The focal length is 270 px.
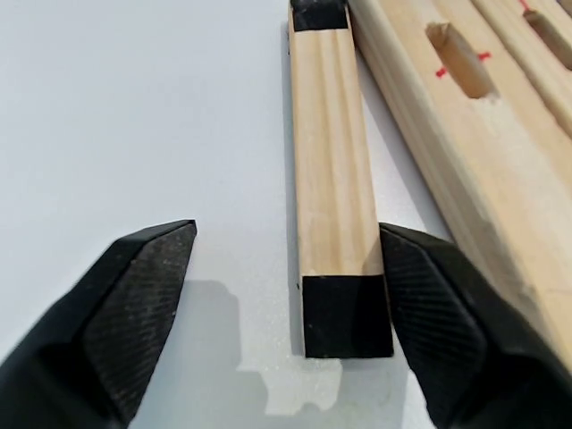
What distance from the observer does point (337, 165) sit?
0.323ft

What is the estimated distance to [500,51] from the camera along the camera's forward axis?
0.10 meters

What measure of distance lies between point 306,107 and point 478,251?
78 mm

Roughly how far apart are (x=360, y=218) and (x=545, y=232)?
5.0cm

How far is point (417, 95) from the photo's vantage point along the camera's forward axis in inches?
3.75

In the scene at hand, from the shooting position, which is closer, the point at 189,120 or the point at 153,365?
the point at 153,365

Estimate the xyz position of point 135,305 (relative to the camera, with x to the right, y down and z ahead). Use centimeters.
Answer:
(-3.5, 2.0, 6.5)

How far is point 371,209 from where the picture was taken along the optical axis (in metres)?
0.09

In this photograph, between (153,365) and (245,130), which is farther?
(245,130)

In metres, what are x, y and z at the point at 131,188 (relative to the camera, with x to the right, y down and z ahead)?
(-0.062, -0.013, 0.110)

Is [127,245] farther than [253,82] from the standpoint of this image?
No

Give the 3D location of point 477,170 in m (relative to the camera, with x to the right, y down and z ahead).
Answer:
(0.059, -0.016, 0.083)

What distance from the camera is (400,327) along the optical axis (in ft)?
0.26

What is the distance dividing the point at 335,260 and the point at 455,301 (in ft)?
0.12

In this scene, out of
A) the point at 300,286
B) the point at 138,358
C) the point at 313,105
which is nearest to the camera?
the point at 138,358

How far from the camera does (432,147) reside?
3.70 inches

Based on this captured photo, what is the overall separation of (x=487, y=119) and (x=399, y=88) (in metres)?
0.03

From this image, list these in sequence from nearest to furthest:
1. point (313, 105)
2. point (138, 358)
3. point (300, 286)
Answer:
point (138, 358) < point (300, 286) < point (313, 105)

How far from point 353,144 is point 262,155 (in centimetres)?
3.7

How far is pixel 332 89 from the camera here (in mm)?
109

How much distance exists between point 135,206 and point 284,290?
0.220ft

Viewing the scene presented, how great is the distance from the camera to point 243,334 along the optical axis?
0.09 metres

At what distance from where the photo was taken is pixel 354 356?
79 millimetres
